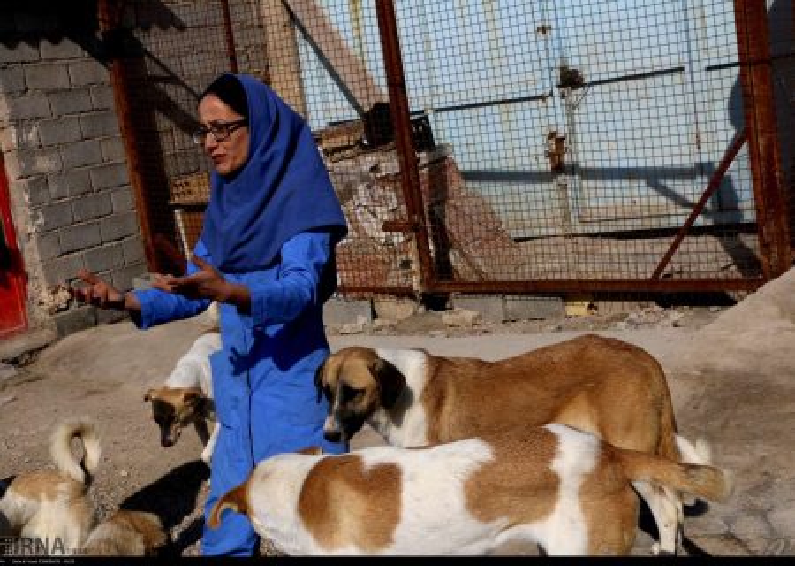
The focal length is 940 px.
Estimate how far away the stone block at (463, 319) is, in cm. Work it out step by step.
Opposite edges: (441, 318), (481, 318)
Physical size ≈ 29.8 cm
Size in the image = 481 − 441 = 40 px
Depth = focal length × physical size / size in the image = 940 × 29.8 / 40 = 700.3 cm
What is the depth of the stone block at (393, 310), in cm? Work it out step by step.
Opposite edges: (373, 310), (418, 309)
Physical size ≈ 37.2 cm
Size in the image = √((418 − 373)² + (310 − 309)²) = 45 px
Depth = focal length × physical size / size in the image = 940 × 37.2 / 45 = 777.1 cm
